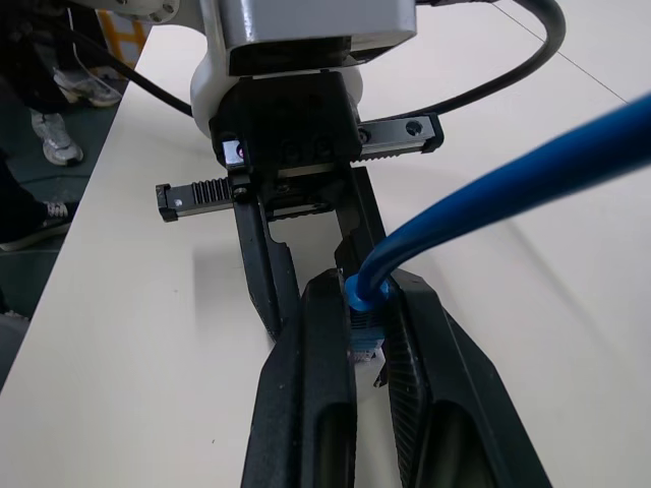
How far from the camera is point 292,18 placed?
0.076 metres

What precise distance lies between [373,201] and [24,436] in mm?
143

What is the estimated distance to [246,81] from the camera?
4.85 inches

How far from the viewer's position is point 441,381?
2.44 inches

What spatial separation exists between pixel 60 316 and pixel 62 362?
0.85 inches

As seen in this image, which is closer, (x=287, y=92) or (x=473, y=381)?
(x=473, y=381)

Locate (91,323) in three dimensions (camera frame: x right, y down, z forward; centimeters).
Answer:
(-9.5, 3.2, 16.3)

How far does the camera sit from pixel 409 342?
6.9 centimetres

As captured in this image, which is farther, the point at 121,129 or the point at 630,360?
the point at 121,129

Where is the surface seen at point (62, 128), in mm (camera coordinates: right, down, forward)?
(-710, -321, 1088)

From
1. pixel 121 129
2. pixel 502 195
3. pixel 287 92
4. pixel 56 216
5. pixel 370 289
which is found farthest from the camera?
pixel 56 216

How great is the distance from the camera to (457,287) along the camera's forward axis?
7.27 inches

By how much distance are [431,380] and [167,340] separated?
0.127m

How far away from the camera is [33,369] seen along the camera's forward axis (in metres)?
0.150

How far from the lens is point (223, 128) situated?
13.5cm

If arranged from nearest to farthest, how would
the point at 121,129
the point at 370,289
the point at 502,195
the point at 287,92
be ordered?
1. the point at 502,195
2. the point at 370,289
3. the point at 287,92
4. the point at 121,129

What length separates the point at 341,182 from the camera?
0.147 meters

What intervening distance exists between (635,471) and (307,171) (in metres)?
0.149

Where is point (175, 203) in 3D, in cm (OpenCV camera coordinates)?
(-5.3, -1.5, 14.6)

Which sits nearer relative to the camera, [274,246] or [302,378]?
[302,378]

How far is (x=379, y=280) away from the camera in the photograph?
74 mm

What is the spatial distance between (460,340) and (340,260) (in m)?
0.087

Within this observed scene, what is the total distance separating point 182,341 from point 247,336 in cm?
2.6
